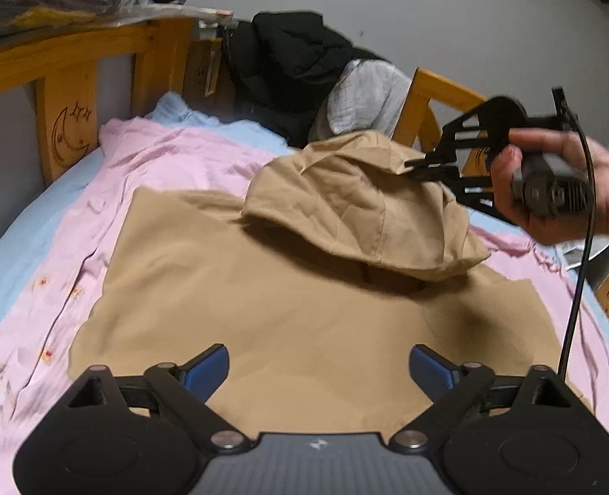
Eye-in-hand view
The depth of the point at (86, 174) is 14 inches.
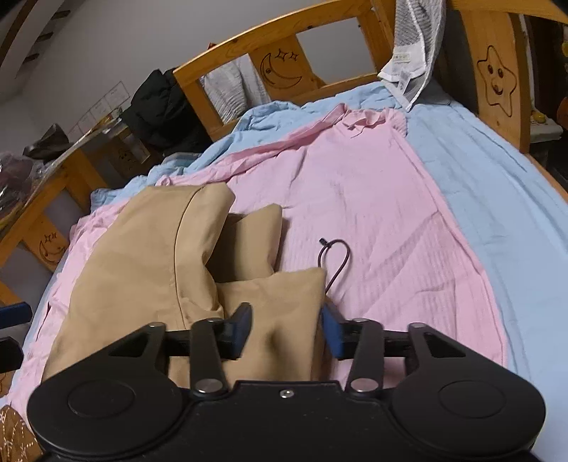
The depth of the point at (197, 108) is 23 inches.
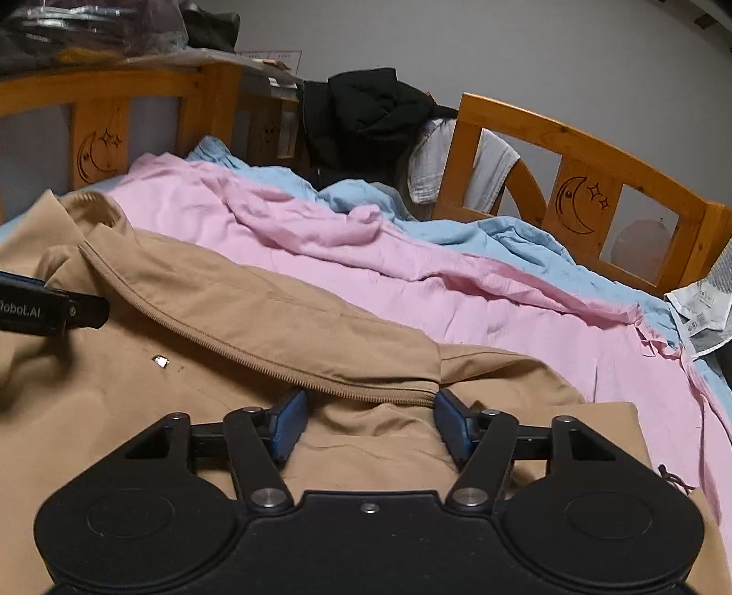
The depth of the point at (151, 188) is 15 inches.
